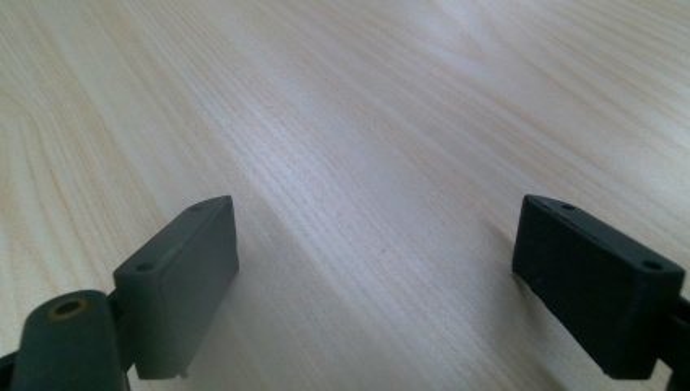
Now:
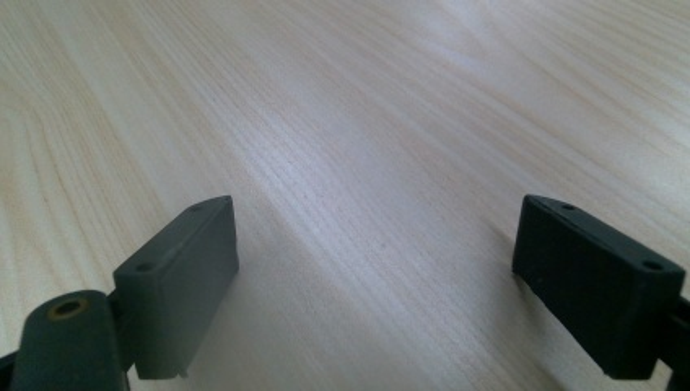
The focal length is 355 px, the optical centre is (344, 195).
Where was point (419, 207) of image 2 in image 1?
[418, 212]
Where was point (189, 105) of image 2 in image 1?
[187, 109]
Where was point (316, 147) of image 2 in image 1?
[315, 151]
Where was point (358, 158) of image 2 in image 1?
[357, 162]
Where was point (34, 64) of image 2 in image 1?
[30, 68]
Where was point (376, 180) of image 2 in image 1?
[376, 184]
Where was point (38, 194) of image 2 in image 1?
[34, 201]
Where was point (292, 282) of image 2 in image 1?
[291, 289]
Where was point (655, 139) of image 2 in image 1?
[655, 141]
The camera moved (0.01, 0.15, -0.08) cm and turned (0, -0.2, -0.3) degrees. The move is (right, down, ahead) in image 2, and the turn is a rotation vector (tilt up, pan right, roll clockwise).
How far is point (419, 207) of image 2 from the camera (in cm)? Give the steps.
In image 1: (418, 212)
Lens distortion: small
With the camera's turn undone = (418, 212) rotated by (0, 0.2, 0.3) degrees = (419, 212)
Parallax in y = 212 - 207 = 5 px, too small to triangulate
Depth by eye ~ 11.3 cm
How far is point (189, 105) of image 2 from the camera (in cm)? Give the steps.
In image 1: (187, 109)
Lens distortion: small
With the camera's turn undone = (187, 109) rotated by (0, 0.2, 0.3) degrees = (189, 108)
Parallax in y = 108 - 105 = 3 px, too small to triangulate
Depth by eye ~ 13.3 cm
